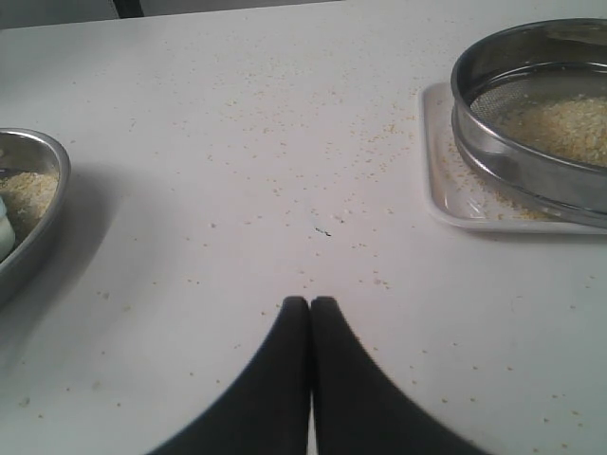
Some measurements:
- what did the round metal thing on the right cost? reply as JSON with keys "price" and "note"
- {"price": null, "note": "can't tell the price from a photo"}
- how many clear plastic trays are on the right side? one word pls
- One
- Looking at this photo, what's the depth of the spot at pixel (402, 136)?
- 405 mm
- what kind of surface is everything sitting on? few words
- a white tabletop with small specks
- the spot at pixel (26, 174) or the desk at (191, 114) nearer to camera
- The spot at pixel (26, 174)
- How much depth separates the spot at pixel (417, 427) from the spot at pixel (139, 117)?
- 415 mm
